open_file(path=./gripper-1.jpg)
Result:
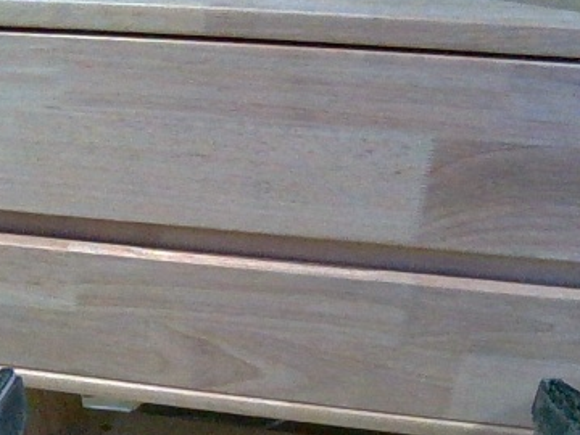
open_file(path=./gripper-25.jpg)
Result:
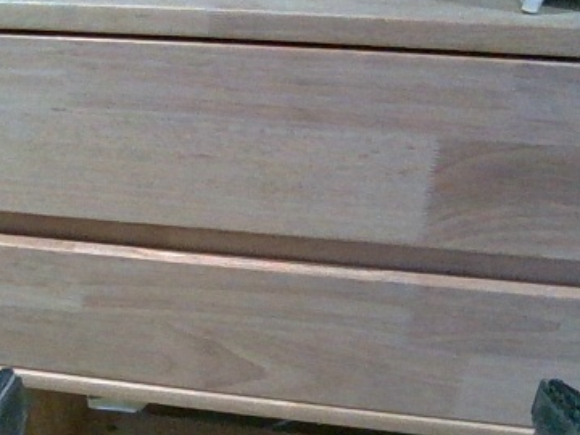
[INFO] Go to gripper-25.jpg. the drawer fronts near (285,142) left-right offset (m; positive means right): 0.034
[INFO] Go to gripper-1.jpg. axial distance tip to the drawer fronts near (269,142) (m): 0.320
